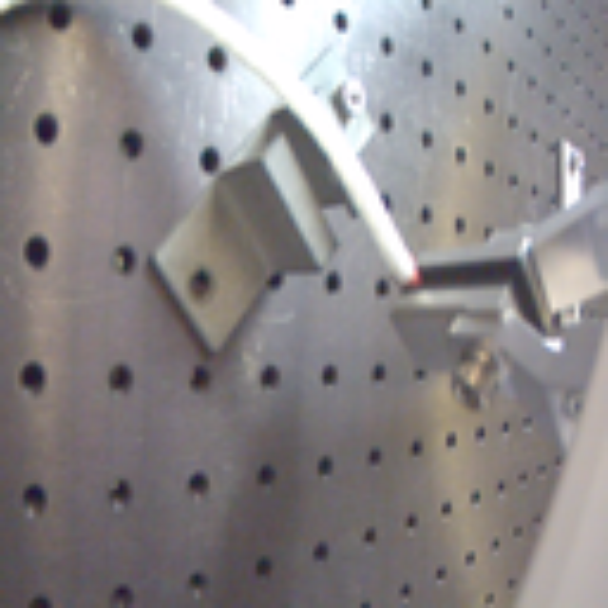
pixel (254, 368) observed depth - 0.160 m
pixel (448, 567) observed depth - 0.227 m
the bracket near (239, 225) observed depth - 0.151 m
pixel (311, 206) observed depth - 0.135 m
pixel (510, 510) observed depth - 0.261 m
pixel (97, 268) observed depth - 0.128 m
